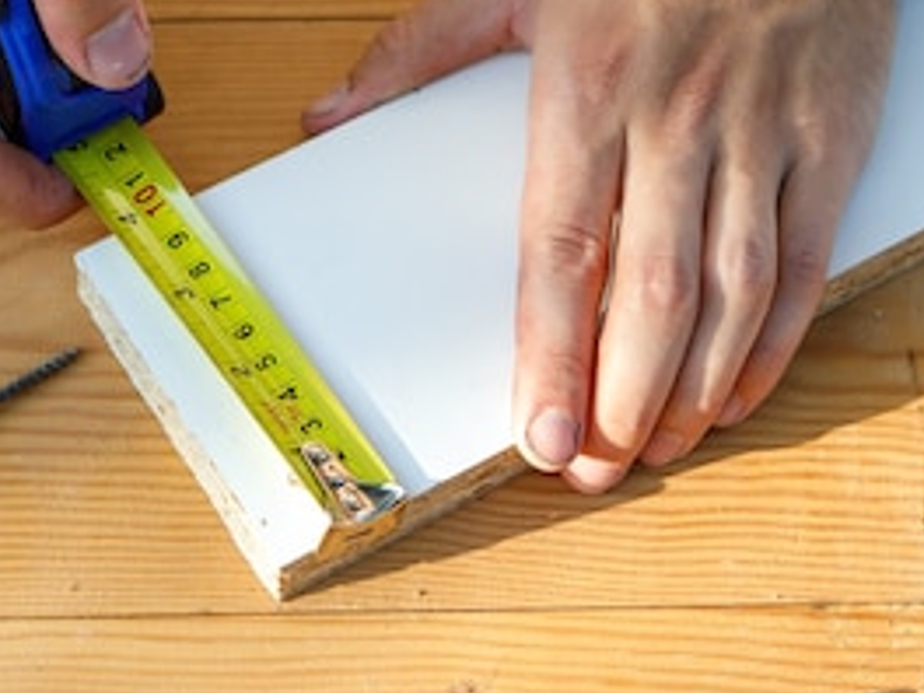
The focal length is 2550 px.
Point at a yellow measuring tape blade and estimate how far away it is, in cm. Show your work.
Pixel: (229, 320)
Edge pixels: (92, 138), (379, 516)
Span in pixels = sqrt((379 - 92)^2 + (516 - 138)^2) = 475 px
True span ≈ 12.0 cm
Depth = focal length * true span / span in pixels = 2550 * 12.0 / 475 = 64.4 cm
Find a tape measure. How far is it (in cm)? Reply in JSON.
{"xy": [152, 211], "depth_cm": 65.4}
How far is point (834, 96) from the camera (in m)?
0.654
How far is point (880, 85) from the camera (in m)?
0.663
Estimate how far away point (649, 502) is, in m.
0.654
